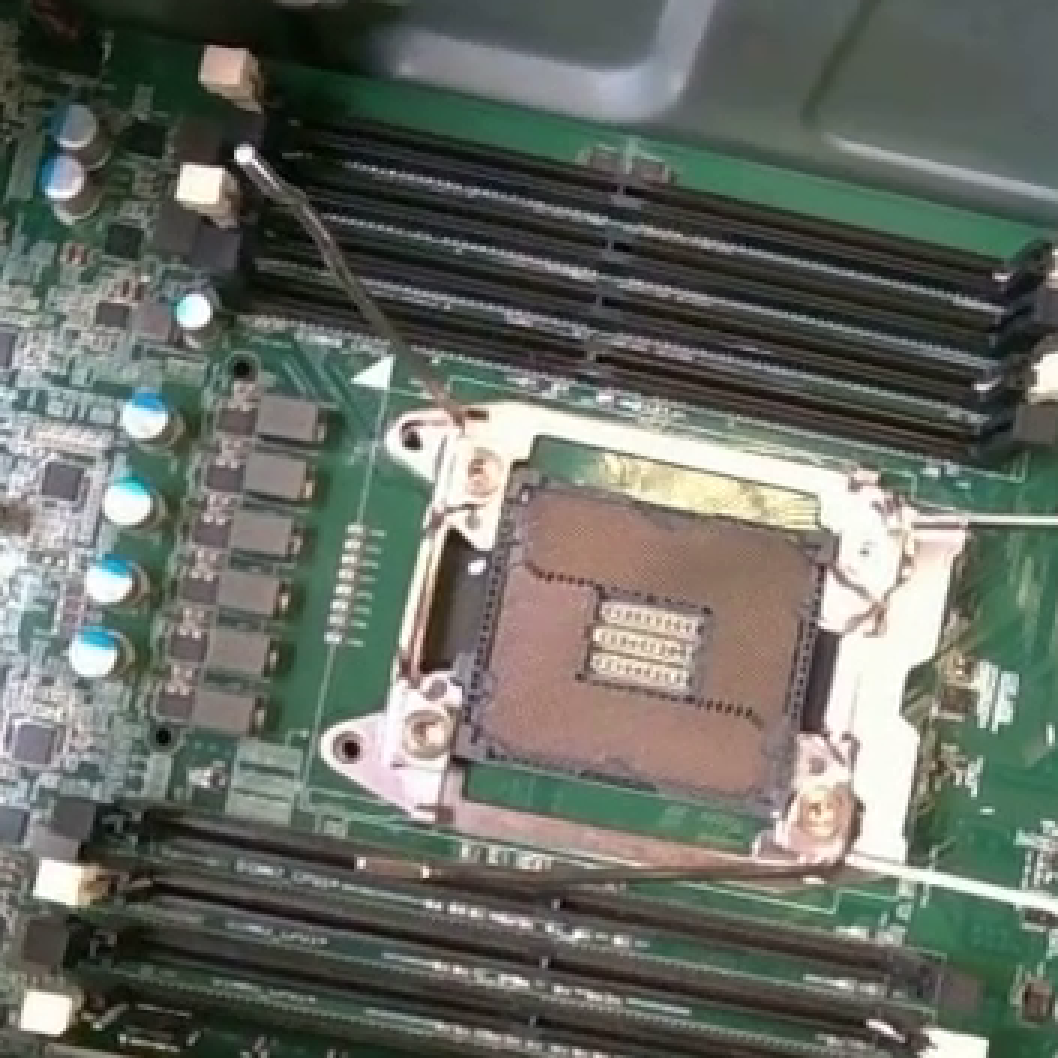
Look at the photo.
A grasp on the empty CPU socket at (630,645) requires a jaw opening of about 2.3 inches.
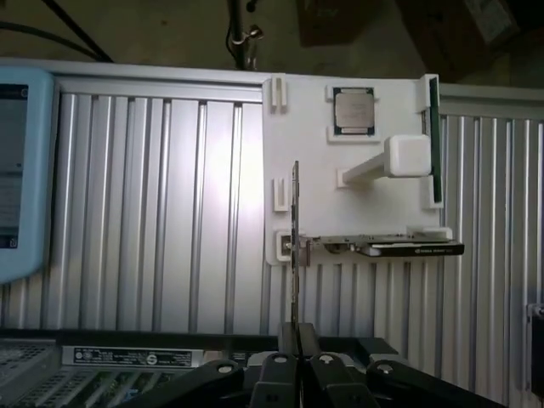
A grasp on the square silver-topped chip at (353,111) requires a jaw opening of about 1.7 inches.
